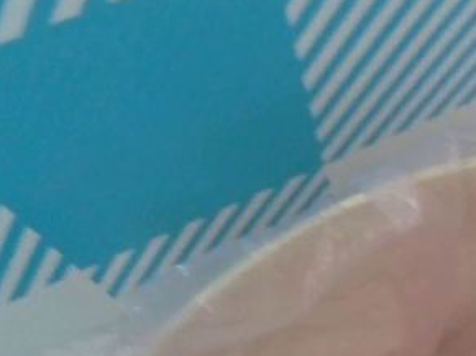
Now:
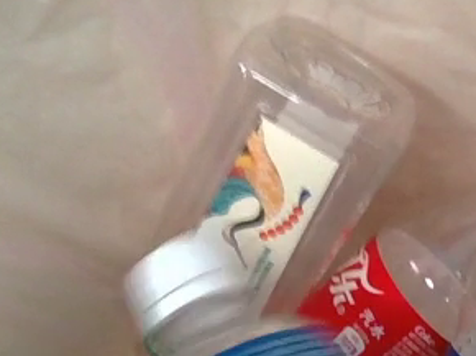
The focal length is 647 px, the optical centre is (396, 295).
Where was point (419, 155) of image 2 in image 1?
out of view
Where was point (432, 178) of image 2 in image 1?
out of view
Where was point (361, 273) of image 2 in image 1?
out of view
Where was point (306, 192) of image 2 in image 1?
out of view
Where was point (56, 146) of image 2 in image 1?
out of view
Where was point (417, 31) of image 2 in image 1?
out of view
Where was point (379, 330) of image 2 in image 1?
out of view
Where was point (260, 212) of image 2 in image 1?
out of view
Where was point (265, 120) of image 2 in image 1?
out of view
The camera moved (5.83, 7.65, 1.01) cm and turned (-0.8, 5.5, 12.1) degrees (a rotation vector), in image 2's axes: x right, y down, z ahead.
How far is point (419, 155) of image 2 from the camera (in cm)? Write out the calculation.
In image 1: out of view, so can't triangulate
Depth ≈ 26.4 cm
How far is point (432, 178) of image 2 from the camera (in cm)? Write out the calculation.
In image 1: out of view, so can't triangulate
Depth ≈ 27.1 cm
